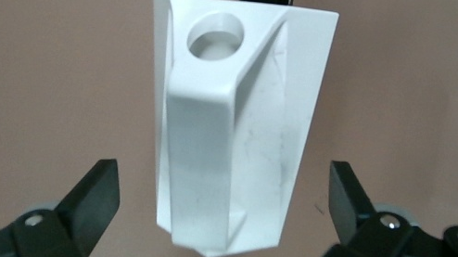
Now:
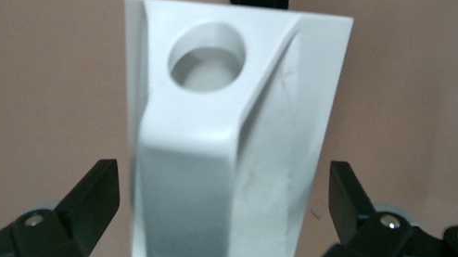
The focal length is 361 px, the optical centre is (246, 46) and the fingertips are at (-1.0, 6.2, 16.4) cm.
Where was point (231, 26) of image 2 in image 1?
[234, 15]
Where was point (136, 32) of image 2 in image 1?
[163, 23]
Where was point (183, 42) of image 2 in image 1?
[198, 27]
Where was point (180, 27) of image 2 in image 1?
[196, 16]
